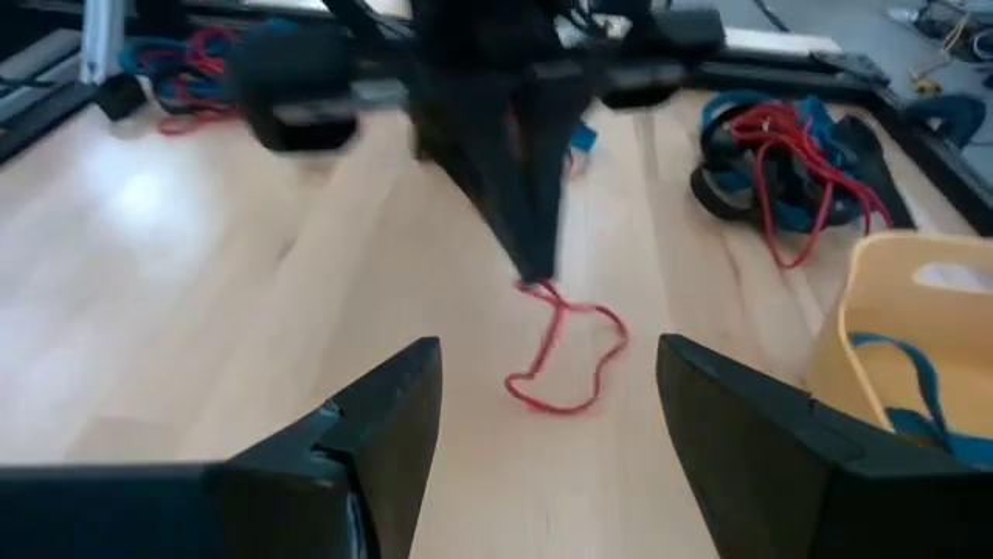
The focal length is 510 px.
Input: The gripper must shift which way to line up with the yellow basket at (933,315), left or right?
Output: Right.
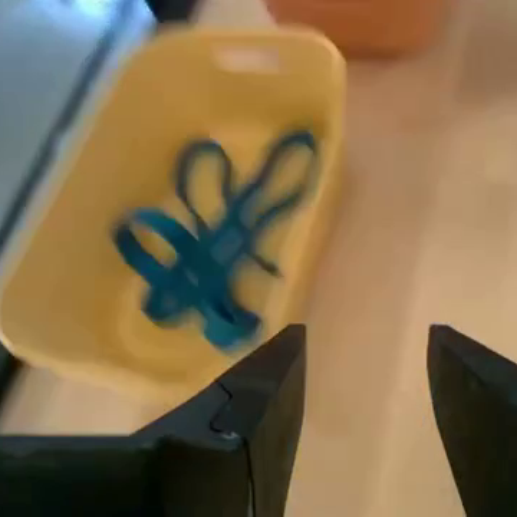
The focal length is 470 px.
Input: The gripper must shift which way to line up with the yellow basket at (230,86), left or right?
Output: Left.
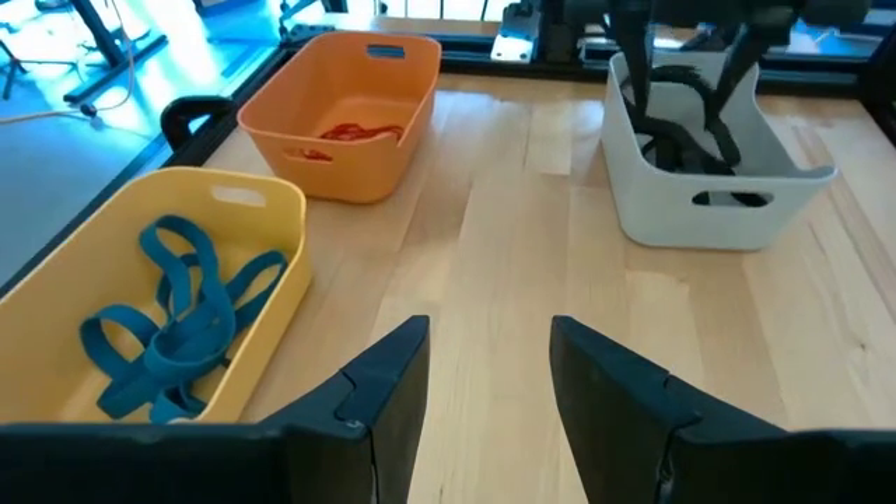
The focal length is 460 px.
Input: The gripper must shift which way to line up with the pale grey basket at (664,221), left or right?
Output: Right.
